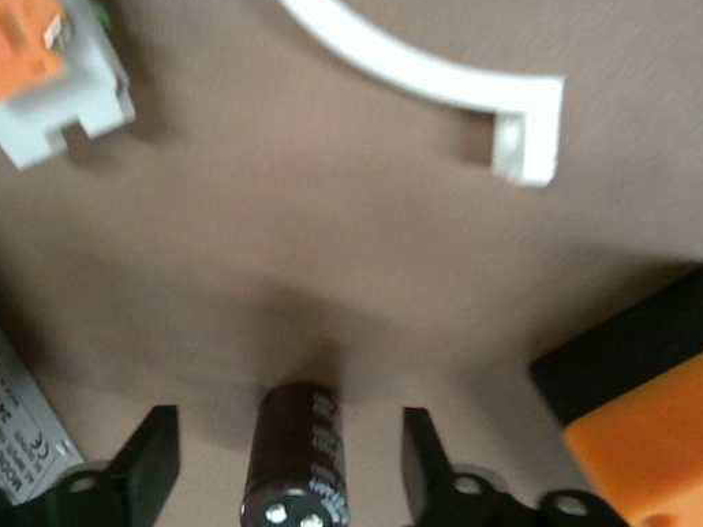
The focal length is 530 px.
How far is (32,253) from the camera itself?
154mm

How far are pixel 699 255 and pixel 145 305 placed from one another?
17.2 centimetres

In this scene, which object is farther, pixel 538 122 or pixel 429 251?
pixel 429 251

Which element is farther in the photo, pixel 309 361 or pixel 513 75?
pixel 309 361

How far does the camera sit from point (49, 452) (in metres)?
0.168

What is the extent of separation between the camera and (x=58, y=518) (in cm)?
9.9

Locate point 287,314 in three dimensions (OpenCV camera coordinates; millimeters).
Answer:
(-20, 16, 167)

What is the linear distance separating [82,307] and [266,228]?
64 mm

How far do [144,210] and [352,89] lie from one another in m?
0.070

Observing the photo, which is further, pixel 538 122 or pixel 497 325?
pixel 497 325

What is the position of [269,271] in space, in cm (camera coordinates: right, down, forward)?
(-2.5, 0.2, 16.1)

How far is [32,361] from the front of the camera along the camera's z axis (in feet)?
0.548

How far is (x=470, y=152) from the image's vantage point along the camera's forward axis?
0.495ft

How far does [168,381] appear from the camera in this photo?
6.83 inches

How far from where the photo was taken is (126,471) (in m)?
0.118

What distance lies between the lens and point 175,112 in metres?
0.142

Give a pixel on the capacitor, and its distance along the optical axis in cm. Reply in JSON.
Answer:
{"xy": [296, 470], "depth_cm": 14.3}

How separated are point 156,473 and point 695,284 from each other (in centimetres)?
16.4
